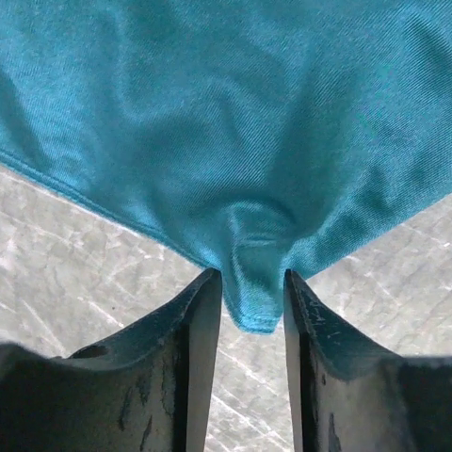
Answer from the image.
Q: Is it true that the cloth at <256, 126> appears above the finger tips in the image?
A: yep
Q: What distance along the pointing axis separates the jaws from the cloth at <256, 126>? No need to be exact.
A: approximately 3 cm
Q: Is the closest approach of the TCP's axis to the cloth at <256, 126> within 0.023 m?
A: nope
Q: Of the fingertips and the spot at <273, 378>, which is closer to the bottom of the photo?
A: the spot at <273, 378>
